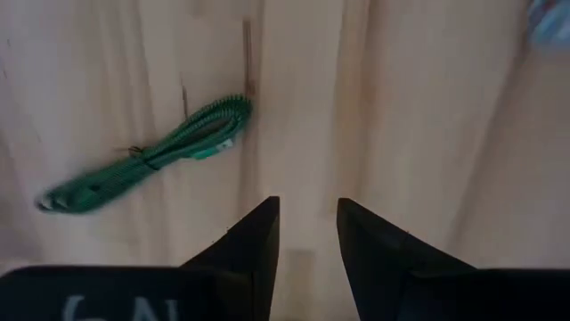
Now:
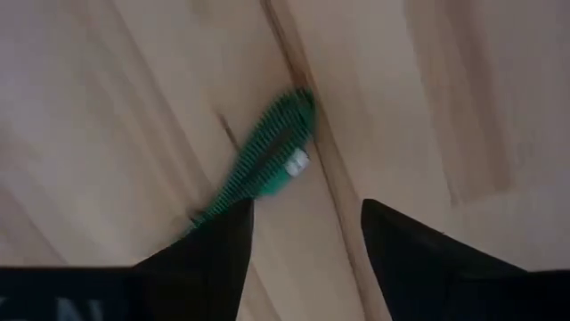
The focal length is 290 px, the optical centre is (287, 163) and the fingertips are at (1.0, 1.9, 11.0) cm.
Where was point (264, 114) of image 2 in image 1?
[216, 102]
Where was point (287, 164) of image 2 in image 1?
[217, 145]
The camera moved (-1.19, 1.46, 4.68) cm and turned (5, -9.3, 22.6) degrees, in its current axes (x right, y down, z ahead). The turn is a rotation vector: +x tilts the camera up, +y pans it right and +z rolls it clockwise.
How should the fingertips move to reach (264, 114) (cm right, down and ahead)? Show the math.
In image 1: (216, 102)
Lens distortion: small
With the camera's turn undone = (216, 102) rotated by (-5, 9.3, -22.6) degrees = (251, 150)
Parallax in y = 150 - 114 = 36 px
Pixels from centre = 150 - 163 = -13 px
Depth = (focal length × move down - pixels from centre × move ahead) / parallax = (290 × 1.46 - (-13) × 4.68) / 36 = (423.4 - (-60.84)) / 36 = 484.24 / 36 = 13.5 cm
Right of the camera = (x - centre x) × depth / focal length = (264 - 287) × 13.5 / 290 = -1.1 cm
Down from the camera = (y - centre y) × depth / focal length = (114 - 163) × 13.5 / 290 = -2.3 cm
Offset = (right, down, depth) - fingertips = (-1.1, -2.3, 13.5) - (1.0, 1.9, 11.0) = (-2.1, -4.2, 2.5) cm
If I closed now, would that point be between the fingertips? no
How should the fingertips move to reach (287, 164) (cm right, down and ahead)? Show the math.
In image 1: (217, 145)
Lens distortion: small
With the camera's turn undone = (217, 145) rotated by (-5, 9.3, -22.6) degrees = (268, 188)
Parallax in y = 188 - 164 = 24 px
Pixels from centre = 188 - 163 = 25 px
Depth = (focal length × move down - pixels from centre × move ahead) / parallax = (290 × 1.46 - 25 × 4.68) / 24 = (423.4 - 117) / 24 = 306.4 / 24 = 12.8 cm
Right of the camera = (x - centre x) × depth / focal length = (287 - 287) × 12.8 / 290 = 0.0 cm
Down from the camera = (y - centre y) × depth / focal length = (164 - 163) × 12.8 / 290 = 0.0 cm
Offset = (right, down, depth) - fingertips = (0.0, 0.0, 12.8) - (1.0, 1.9, 11.0) = (-1.0, -1.9, 1.8) cm
If I closed now, would that point be between the fingertips? no
